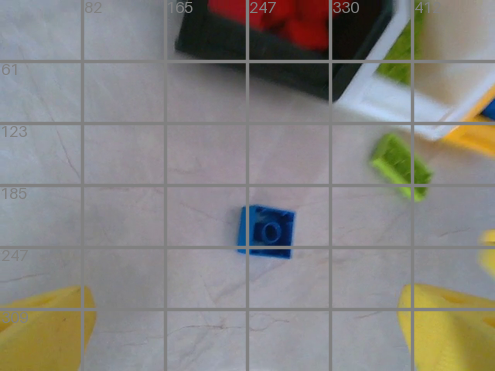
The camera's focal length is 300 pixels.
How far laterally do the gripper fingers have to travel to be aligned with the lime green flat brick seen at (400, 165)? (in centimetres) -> right 14.0 cm
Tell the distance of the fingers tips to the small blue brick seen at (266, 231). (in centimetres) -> 10.5 cm
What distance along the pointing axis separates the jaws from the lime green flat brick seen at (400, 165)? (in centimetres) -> 18.2 cm
